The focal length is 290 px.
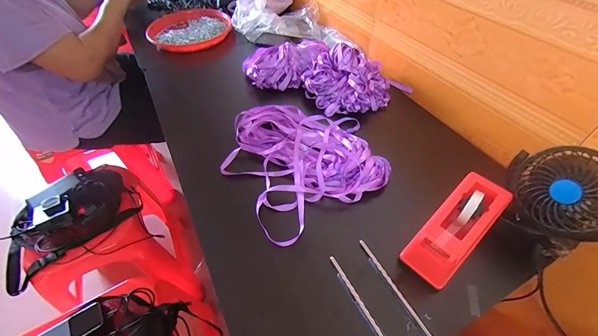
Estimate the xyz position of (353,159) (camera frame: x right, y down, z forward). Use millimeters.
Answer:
(92, -15, 491)

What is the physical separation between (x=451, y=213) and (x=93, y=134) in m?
1.067

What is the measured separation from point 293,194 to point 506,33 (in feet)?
1.313

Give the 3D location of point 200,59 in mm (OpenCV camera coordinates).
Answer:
(-289, -318, 855)

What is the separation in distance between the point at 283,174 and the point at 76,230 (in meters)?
0.651

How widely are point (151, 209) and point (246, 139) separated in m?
0.850

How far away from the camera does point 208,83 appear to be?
91.2 cm

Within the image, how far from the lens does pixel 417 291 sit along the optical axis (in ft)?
1.214

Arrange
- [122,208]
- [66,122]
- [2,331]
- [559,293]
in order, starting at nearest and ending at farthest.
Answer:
[559,293]
[122,208]
[66,122]
[2,331]

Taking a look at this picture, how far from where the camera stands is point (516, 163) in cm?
38.4

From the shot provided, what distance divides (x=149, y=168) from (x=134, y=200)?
589 mm

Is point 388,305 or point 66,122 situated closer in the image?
point 388,305

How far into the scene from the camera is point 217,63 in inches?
34.20

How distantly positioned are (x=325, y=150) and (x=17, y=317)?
159.7 centimetres

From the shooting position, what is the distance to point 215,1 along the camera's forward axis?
96.7 cm

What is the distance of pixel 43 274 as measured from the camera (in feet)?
2.339

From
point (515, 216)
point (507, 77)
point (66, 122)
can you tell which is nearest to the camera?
point (515, 216)

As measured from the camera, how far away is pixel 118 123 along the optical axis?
0.959 meters

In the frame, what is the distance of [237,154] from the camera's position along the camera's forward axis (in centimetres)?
52.7

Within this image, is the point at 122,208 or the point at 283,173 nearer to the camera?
the point at 283,173

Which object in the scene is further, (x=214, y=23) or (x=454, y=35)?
(x=214, y=23)

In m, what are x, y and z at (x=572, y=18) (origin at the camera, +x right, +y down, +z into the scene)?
(0.342, -0.187, 0.365)

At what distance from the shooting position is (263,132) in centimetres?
56.8
